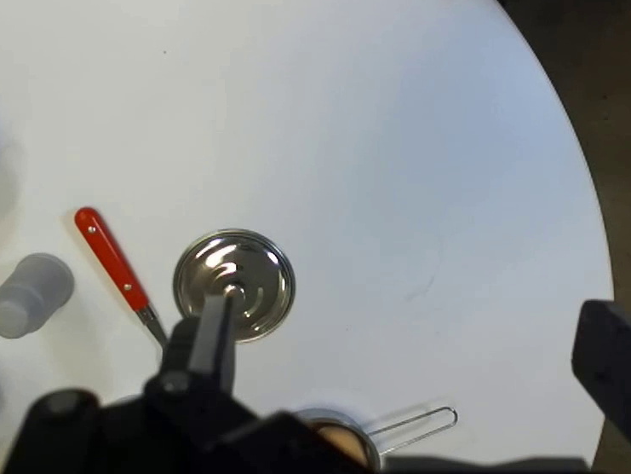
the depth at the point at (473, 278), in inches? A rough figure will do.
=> 19
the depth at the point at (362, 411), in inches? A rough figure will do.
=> 21
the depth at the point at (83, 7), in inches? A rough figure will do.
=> 17
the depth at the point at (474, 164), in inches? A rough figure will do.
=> 18
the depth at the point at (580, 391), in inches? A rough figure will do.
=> 21
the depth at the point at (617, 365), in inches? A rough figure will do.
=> 6
